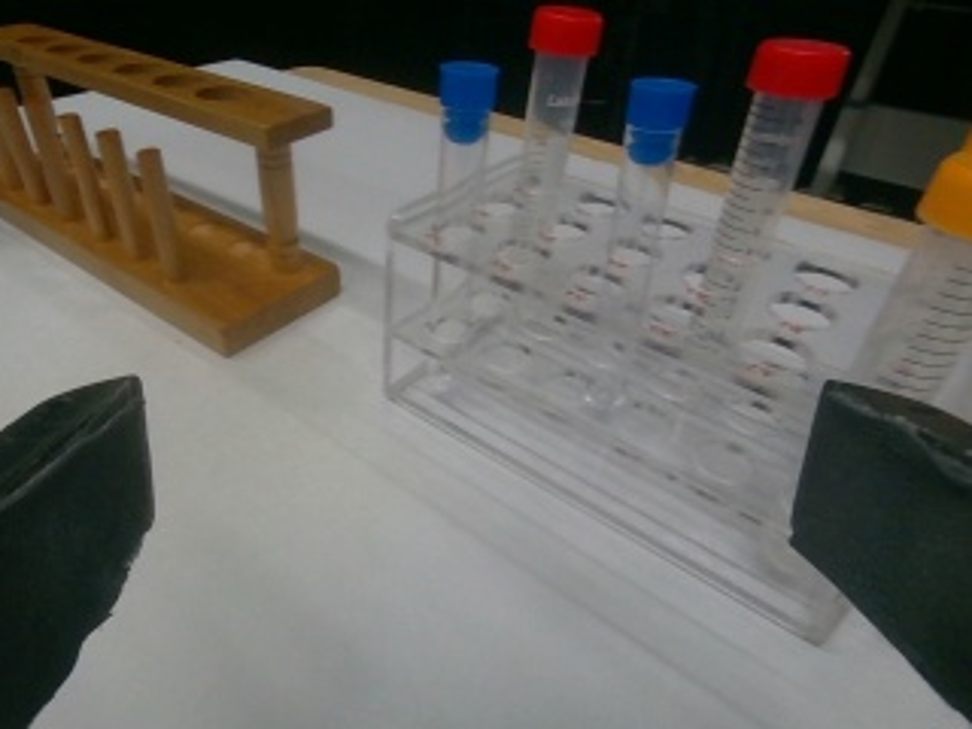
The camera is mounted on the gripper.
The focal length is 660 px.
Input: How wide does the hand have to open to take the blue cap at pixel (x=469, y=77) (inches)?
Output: 0.6
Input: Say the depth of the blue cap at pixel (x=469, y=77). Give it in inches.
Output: 7.0
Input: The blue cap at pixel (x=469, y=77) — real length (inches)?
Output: 0.8
